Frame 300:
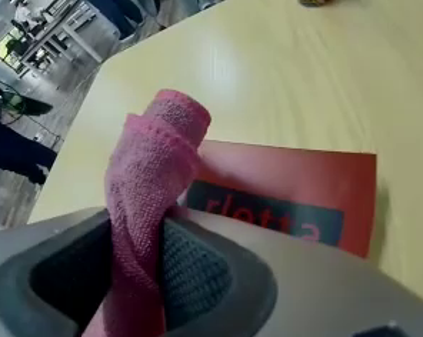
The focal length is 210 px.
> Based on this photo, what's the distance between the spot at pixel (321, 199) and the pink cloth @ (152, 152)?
distance from the spot at pixel (321, 199) to the pink cloth @ (152, 152) is roughly 4 in
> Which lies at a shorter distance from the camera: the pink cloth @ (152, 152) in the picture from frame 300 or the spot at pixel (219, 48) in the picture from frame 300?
Between the pink cloth @ (152, 152) in the picture from frame 300 and the spot at pixel (219, 48) in the picture from frame 300, the one more in the foreground is the pink cloth @ (152, 152) in the picture from frame 300.
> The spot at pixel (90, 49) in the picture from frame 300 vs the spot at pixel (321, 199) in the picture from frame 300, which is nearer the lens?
The spot at pixel (90, 49) in the picture from frame 300 and the spot at pixel (321, 199) in the picture from frame 300 differ in depth, and the closer of them is the spot at pixel (321, 199) in the picture from frame 300.
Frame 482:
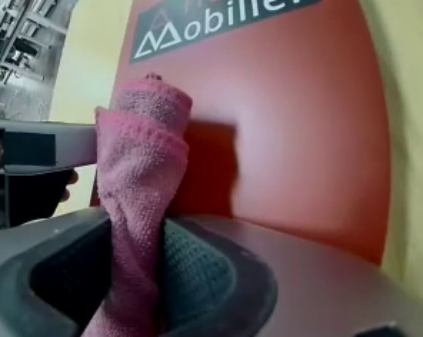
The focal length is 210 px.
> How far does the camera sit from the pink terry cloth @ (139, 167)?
From the lens, the pink terry cloth @ (139, 167) is about 4 in away.
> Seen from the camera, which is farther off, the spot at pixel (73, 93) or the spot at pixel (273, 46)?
Of the spot at pixel (73, 93) and the spot at pixel (273, 46), the more distant from the viewpoint is the spot at pixel (73, 93).
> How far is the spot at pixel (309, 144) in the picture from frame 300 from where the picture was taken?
The camera is separated from the spot at pixel (309, 144) in the picture from frame 300 by 7 in.
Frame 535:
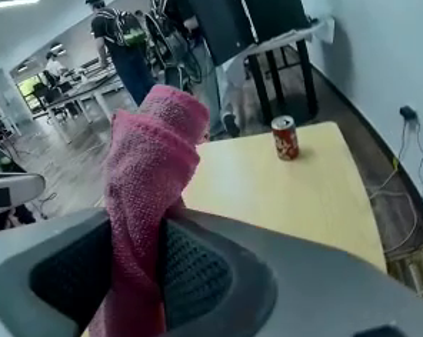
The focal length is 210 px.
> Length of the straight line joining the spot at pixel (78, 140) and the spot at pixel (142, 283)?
In the real scene, the spot at pixel (78, 140) and the spot at pixel (142, 283) are separated by 145 in, point to point.
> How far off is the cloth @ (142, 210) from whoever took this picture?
From the viewpoint of this photo, the cloth @ (142, 210) is 4 in away.
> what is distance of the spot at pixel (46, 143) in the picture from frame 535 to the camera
In camera coordinates, the spot at pixel (46, 143) in the picture from frame 535 has a depth of 132 in.
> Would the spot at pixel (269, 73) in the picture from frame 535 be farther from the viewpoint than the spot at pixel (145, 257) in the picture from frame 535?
yes
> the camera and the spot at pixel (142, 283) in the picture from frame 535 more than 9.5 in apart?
no
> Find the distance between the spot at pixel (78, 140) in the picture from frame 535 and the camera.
The spot at pixel (78, 140) in the picture from frame 535 is at a depth of 121 in.
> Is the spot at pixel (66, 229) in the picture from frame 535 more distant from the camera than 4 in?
no
